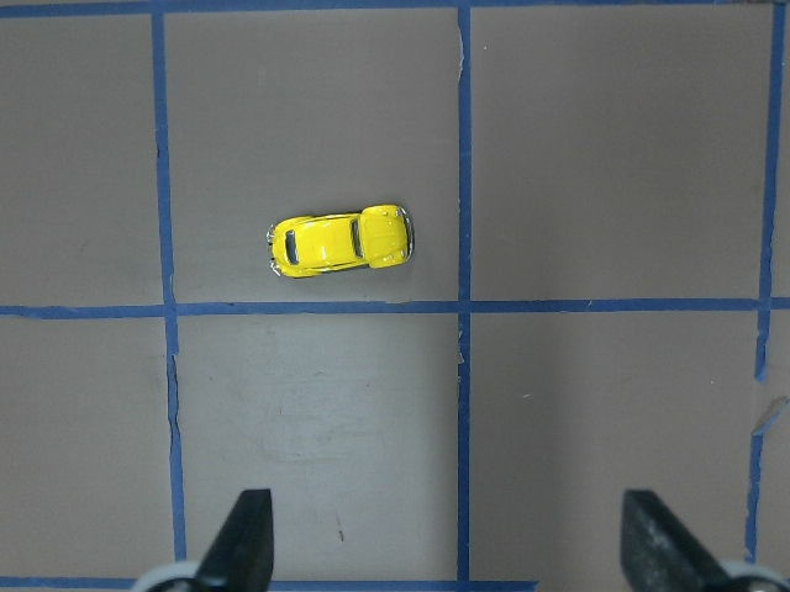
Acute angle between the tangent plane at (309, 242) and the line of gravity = 82°
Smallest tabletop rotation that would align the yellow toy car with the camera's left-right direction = 8°
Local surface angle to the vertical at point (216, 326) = 90°
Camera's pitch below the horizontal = 84°
